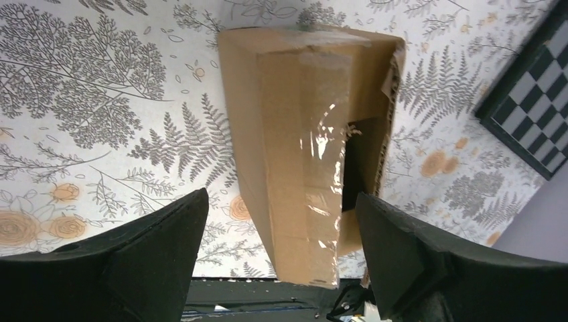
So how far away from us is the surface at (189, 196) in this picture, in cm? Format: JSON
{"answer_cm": 13.7}

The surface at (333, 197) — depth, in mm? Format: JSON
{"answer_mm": 174}

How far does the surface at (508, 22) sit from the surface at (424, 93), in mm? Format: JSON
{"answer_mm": 137}

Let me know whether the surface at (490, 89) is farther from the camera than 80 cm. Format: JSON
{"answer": false}

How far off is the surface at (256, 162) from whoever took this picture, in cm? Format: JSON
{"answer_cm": 19.8}

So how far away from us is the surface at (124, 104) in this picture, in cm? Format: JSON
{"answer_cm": 24.1}

